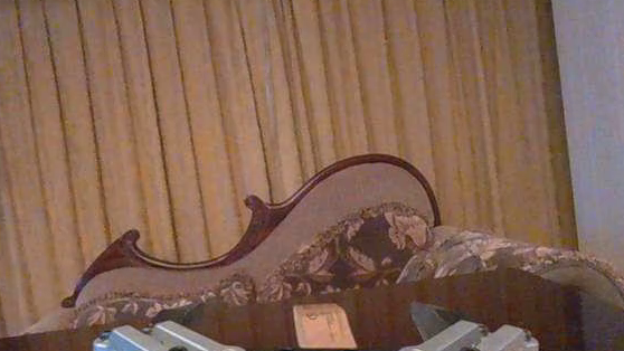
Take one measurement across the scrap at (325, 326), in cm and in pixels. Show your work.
Real size ≈ 6.6 cm
Edges: (294, 326), (350, 326)
Size in the image = 350 - 294 = 56 px
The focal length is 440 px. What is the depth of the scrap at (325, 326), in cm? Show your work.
Depth = focal length · real size / size in the image = 440 · 6.6 / 56 = 51.9 cm
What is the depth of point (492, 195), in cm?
246.8
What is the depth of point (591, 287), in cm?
108.5
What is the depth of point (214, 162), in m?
2.44
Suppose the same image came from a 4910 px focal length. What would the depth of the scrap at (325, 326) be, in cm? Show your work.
Depth = focal length · real size / size in the image = 4910 · 6.6 / 56 = 578.7 cm
